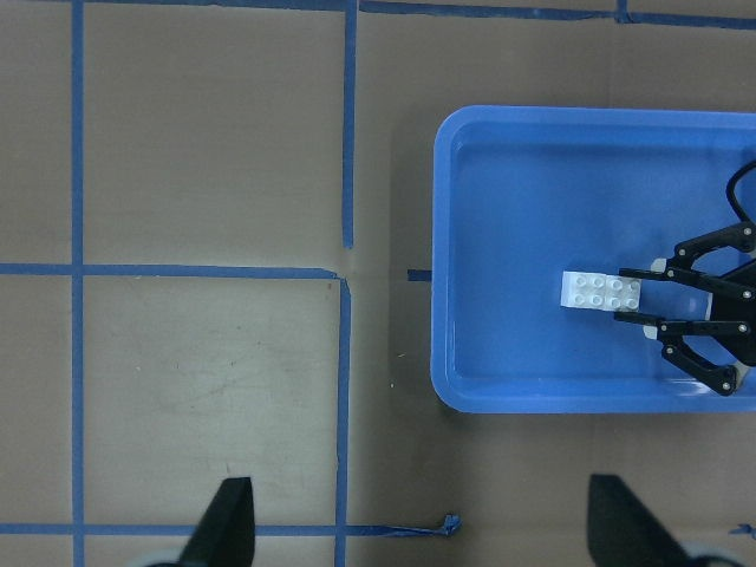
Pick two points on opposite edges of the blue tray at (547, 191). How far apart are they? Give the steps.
True size ≈ 25.7 cm
Edge pixels: (593, 109), (593, 411)
Size in pixels = 411 − 109 = 302 px
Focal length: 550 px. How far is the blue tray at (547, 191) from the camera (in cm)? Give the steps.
Distance = focal length × true size / size in pixels = 550 × 25.7 / 302 = 46.8 cm
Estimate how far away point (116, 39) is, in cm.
46.3
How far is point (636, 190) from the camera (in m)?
0.495
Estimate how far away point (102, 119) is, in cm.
47.1
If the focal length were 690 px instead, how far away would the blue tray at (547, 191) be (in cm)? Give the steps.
Distance = focal length × true size / size in pixels = 690 × 25.7 / 302 = 58.7 cm
